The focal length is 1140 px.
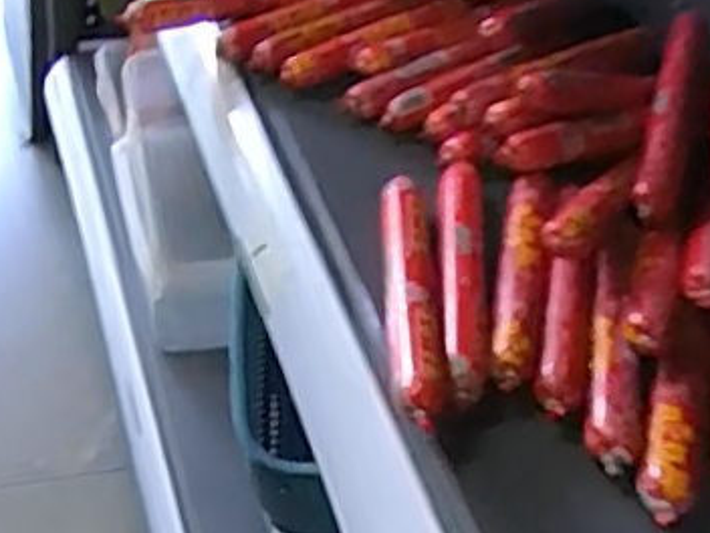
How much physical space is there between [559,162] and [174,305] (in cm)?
36.8

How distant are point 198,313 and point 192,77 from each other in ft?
0.808

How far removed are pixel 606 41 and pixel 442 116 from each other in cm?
10.9

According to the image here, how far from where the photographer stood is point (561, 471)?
47.1 centimetres

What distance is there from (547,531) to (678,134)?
22.1 centimetres

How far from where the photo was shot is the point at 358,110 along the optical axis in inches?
24.20

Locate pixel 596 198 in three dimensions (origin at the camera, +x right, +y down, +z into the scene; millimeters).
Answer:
(106, -31, 537)

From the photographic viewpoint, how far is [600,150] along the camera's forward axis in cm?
59.0

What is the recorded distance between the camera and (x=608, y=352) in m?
0.499

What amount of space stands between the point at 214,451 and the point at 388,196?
367 millimetres

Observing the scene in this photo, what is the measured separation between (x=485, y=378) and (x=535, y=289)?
0.053m

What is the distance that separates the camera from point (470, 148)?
59.2 centimetres

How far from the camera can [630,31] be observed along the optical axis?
64.8 centimetres

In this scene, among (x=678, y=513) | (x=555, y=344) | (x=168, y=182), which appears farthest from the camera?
(x=168, y=182)

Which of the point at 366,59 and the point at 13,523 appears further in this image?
the point at 13,523

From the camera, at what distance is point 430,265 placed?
0.515 metres

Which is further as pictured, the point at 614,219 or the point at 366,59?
the point at 366,59

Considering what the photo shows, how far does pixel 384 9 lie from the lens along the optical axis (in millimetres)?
658

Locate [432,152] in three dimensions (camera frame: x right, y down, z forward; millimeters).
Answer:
(39, -59, 598)

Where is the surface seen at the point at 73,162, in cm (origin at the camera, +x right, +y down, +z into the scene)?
(-30.2, -11.1, 120.0)

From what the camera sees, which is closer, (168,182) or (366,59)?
(366,59)

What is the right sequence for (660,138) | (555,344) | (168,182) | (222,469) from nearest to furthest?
1. (555,344)
2. (660,138)
3. (222,469)
4. (168,182)

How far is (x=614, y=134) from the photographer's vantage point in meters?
0.593
